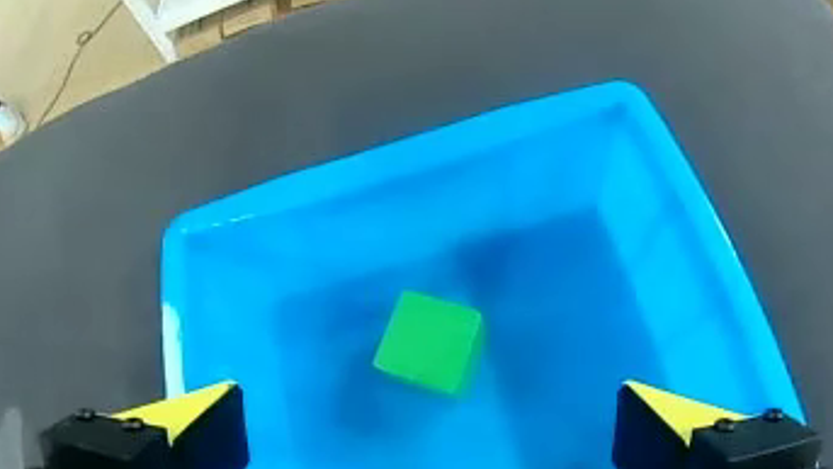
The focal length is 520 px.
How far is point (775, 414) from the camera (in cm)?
8.3
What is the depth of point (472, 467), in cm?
17.3
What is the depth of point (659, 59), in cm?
25.4
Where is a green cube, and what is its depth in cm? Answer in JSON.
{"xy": [428, 348], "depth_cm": 16.5}
